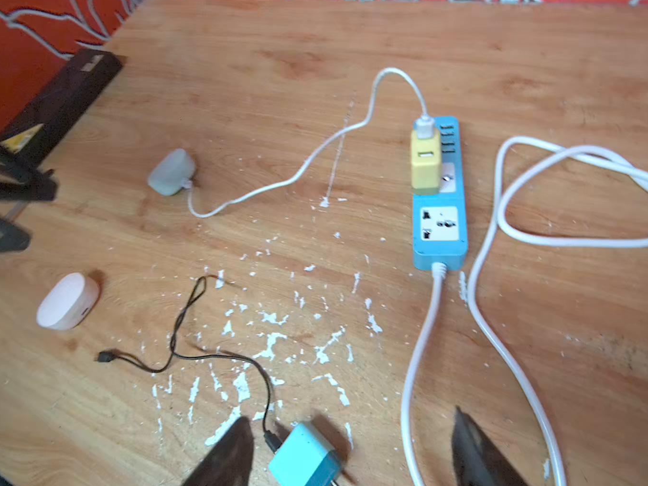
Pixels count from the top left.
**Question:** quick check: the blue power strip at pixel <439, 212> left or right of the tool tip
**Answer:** right

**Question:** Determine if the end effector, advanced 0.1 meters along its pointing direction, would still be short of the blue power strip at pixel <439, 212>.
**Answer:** Yes

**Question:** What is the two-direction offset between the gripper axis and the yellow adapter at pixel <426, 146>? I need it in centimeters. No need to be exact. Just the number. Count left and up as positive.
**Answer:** (-6, 4)

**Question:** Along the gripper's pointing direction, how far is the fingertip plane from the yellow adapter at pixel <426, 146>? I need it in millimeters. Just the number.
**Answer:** 230

